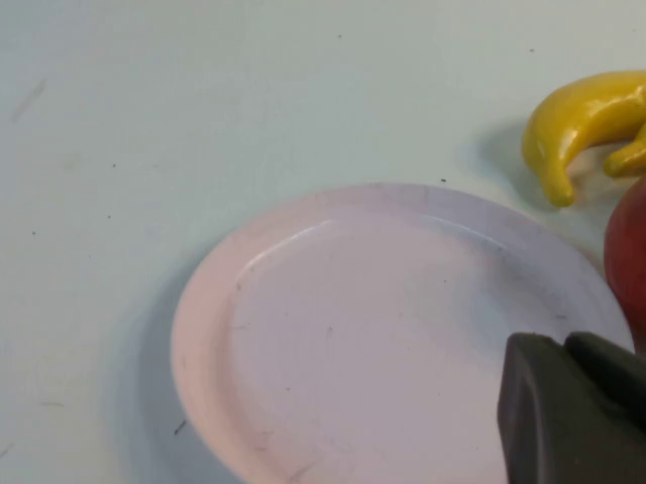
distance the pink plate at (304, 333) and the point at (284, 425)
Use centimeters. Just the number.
4.6

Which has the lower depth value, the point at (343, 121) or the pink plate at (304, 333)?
pink plate at (304, 333)

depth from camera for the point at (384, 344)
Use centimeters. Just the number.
26.7

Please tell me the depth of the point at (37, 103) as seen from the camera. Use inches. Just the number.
17.3

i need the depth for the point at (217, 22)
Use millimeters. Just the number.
524

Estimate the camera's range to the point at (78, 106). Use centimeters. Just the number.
43.3

